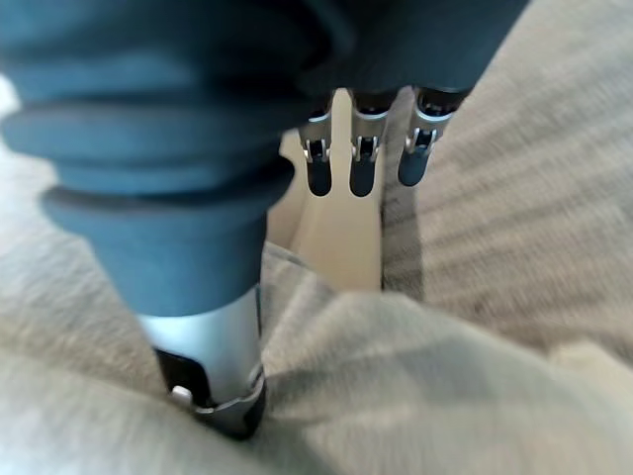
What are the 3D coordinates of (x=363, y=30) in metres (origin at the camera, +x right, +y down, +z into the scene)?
(0.012, -0.043, 0.061)

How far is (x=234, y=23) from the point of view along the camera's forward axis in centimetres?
4.6

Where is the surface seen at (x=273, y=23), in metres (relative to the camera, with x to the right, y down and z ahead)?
(-0.005, -0.037, 0.051)

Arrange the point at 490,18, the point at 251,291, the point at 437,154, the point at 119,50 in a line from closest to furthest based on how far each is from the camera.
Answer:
the point at 119,50
the point at 490,18
the point at 251,291
the point at 437,154

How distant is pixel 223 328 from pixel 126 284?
1.09 inches

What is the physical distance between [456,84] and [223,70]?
0.063 metres

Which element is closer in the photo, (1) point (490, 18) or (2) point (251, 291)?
(1) point (490, 18)

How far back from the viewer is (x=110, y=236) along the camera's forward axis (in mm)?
62

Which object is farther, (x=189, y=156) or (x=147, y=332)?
(x=147, y=332)

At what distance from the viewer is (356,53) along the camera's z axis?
0.065 m

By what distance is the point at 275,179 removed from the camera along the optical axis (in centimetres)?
6.3

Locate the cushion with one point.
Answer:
(396, 375)

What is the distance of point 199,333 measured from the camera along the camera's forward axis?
0.087m

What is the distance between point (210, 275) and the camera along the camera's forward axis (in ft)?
0.235

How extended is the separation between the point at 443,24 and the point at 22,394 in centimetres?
15.2

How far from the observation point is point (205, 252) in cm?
6.6

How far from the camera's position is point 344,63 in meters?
0.066
